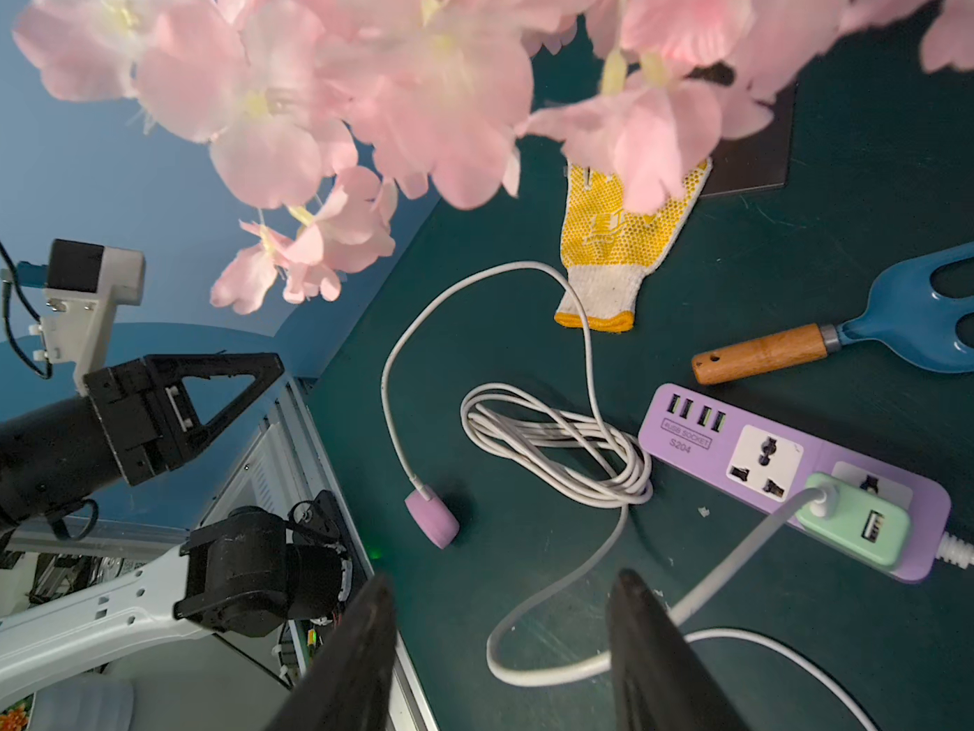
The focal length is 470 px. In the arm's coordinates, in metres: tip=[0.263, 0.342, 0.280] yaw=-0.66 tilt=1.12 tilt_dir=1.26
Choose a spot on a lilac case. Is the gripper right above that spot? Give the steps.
Lilac case: at (709, 438)
Spot straight below the gripper: (755, 632)
Gap right in the picture ~ 0.005 m, ignoring height (the point only appears left of the landing spot because of the viewpoint)
Gap up in the picture ~ 0.101 m
Picture right, in the arm's axes = (cos(yaw), sin(yaw)) = (cos(-0.66), sin(-0.66)) = (0.790, -0.613)
Picture up, in the arm's axes = (-sin(yaw), cos(yaw)) = (0.613, 0.790)
Move = gap right * picture right + gap up * picture up = 0.005 * (0.790, -0.613) + 0.101 * (0.613, 0.790) = (0.066, 0.077) m
New position = tip + move = (0.263, 0.342) + (0.066, 0.077) = (0.329, 0.419) m
Distance to move = sqrt(0.066**2 + 0.077**2) = 0.101 m
Lined up (within 0.02 m)? 0.101 >= 0.02, so no
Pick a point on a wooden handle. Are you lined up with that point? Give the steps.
Wooden handle: at (792, 348)
Spot straight below the gripper: (755, 632)
Gap right in the picture ~ 0.064 m
Gap up in the picture ~ 0.149 m
Picture right, in the arm's axes = (cos(yaw), sin(yaw)) = (cos(-0.66), sin(-0.66)) = (0.790, -0.613)
Picture up, in the arm's axes = (-sin(yaw), cos(yaw)) = (0.613, 0.790)
Move = gap right * picture right + gap up * picture up = 0.064 * (0.790, -0.613) + 0.149 * (0.613, 0.790) = (0.142, 0.078) m
New position = tip + move = (0.263, 0.342) + (0.142, 0.078) = (0.405, 0.420) m
Distance to move = sqrt(0.142**2 + 0.078**2) = 0.162 m
Lined up (within 0.02 m)? 0.162 >= 0.02, so no
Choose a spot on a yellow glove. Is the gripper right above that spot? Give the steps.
Yellow glove: at (615, 243)
Spot straight below the gripper: (755, 632)
Gap right in the picture ~ -0.041 m
Gap up in the picture ~ 0.291 m
Picture right, in the arm's axes = (cos(yaw), sin(yaw)) = (cos(-0.66), sin(-0.66)) = (0.790, -0.613)
Picture up, in the arm's axes = (-sin(yaw), cos(yaw)) = (0.613, 0.790)
Move = gap right * picture right + gap up * picture up = -0.041 * (0.790, -0.613) + 0.291 * (0.613, 0.790) = (0.146, 0.255) m
New position = tip + move = (0.263, 0.342) + (0.146, 0.255) = (0.409, 0.597) m
Distance to move = sqrt(0.146**2 + 0.255**2) = 0.294 m
Lined up (within 0.02 m)? 0.294 >= 0.02, so no
